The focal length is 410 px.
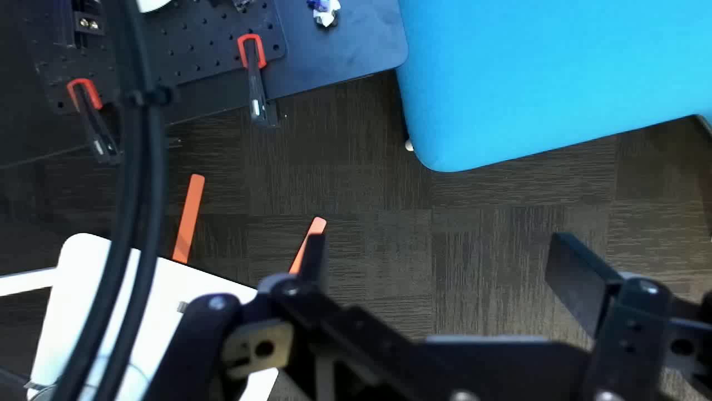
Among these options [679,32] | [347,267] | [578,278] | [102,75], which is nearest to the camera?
[578,278]

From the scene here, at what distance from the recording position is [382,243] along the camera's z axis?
1.411 metres

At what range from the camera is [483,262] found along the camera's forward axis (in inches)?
57.12

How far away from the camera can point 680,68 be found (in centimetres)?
81.0

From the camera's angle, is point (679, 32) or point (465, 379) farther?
point (679, 32)

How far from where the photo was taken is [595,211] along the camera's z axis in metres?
1.445

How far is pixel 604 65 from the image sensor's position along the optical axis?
809 millimetres

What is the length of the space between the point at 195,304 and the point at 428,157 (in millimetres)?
852

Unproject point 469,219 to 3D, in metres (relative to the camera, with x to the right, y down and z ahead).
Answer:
(0.381, 0.063, 1.418)

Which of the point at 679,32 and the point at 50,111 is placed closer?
the point at 50,111

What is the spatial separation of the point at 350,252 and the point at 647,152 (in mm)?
1087

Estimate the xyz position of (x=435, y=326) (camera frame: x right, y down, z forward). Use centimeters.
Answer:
(27.8, 45.4, 148.6)

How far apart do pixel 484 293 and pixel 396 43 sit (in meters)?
1.167

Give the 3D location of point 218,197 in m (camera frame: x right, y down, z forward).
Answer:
(-0.460, -0.014, 1.339)

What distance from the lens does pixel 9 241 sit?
1352 millimetres

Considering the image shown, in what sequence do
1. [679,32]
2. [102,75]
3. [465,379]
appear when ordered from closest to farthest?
1. [465,379]
2. [102,75]
3. [679,32]

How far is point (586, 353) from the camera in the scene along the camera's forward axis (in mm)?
91

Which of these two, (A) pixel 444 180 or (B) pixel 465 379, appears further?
(A) pixel 444 180

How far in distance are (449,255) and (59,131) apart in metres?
1.175

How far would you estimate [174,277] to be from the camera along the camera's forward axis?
0.702m

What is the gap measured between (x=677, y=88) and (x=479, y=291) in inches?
34.40

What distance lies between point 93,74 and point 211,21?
0.172 m

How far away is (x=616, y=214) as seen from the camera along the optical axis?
4.766ft
